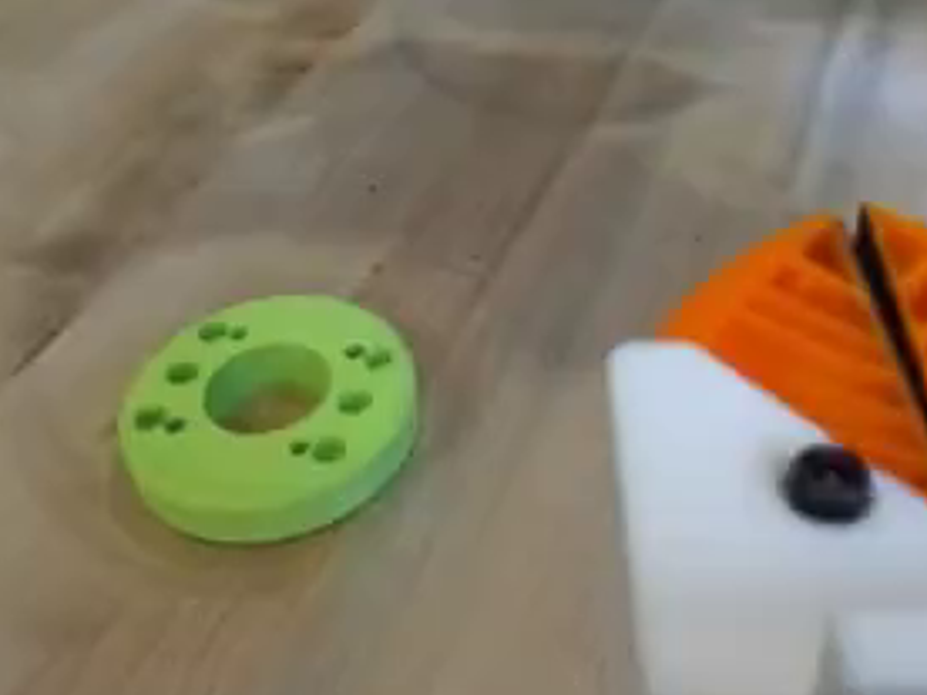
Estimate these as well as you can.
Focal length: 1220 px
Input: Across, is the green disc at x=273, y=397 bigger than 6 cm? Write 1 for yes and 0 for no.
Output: 1
